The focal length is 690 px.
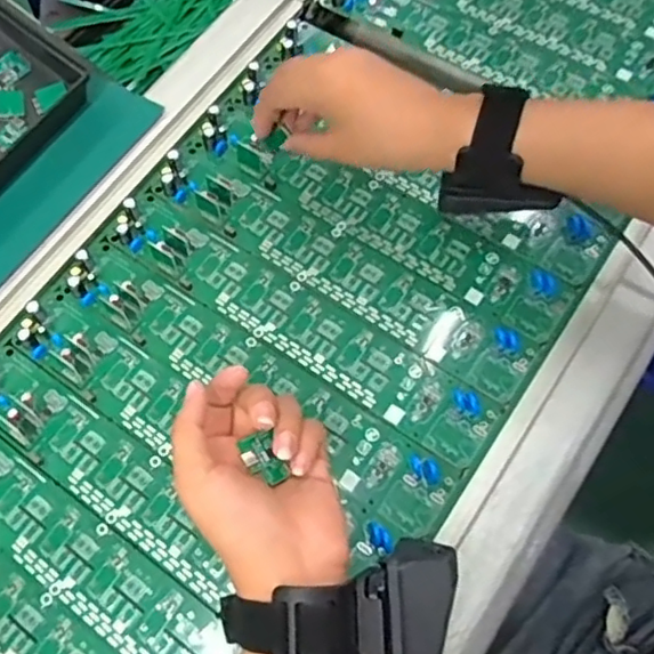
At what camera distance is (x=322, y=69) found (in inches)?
15.66

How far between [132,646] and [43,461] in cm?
11.9

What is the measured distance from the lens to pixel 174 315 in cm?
44.0

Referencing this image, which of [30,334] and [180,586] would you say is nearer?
[180,586]

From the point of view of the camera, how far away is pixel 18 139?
1.541ft

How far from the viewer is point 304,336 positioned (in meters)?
0.439

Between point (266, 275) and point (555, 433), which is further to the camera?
point (266, 275)

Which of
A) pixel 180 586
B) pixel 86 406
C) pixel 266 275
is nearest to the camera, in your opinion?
pixel 180 586

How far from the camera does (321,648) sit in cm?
29.2

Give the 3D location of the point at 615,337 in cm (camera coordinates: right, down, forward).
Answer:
(16.7, 0.6, 43.2)

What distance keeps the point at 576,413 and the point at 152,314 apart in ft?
0.856

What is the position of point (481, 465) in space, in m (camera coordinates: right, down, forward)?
(0.086, 0.079, 0.409)

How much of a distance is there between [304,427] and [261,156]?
0.733 ft

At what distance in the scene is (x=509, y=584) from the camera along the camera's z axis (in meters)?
0.374

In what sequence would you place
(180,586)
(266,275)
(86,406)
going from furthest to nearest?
(266,275)
(86,406)
(180,586)

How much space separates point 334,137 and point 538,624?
0.357m

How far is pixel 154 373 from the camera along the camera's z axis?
423mm

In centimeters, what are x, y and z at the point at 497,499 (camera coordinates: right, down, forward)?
(9.1, 9.4, 39.1)

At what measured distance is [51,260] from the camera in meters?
0.453

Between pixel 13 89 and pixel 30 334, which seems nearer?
pixel 30 334

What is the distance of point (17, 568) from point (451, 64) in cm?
45.8

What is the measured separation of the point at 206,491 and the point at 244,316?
15.4 cm

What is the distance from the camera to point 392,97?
39.3 centimetres
